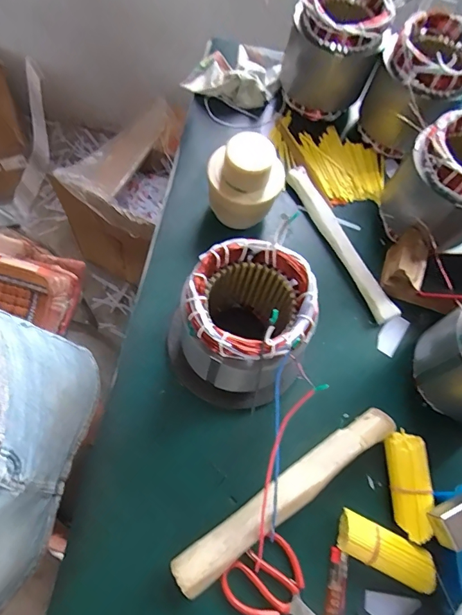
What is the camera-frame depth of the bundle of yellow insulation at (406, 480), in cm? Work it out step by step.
Edge pixels: (403, 430), (418, 544)
Actual size across the view ≈ 15.1 cm
Apparent size = sqrt((418 - 403)^2 + (544 - 430)^2) = 115 px
Focal length ≈ 410 px
Distance from the camera = focal length * actual size / apparent size = 410 * 15.1 / 115 = 53.8 cm
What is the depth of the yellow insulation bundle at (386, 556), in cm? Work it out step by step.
Edge pixels: (338, 526), (437, 578)
Actual size across the view ≈ 13.8 cm
Apparent size = sqrt((437 - 338)^2 + (578 - 526)^2) = 112 px
Distance from the camera = focal length * actual size / apparent size = 410 * 13.8 / 112 = 50.5 cm
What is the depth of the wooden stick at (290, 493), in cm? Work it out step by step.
Edge pixels: (177, 586), (383, 411)
Actual size across the view ≈ 34.4 cm
Apparent size = sqrt((383 - 177)^2 + (586 - 411)^2) = 270 px
Distance from the camera = focal length * actual size / apparent size = 410 * 34.4 / 270 = 52.2 cm
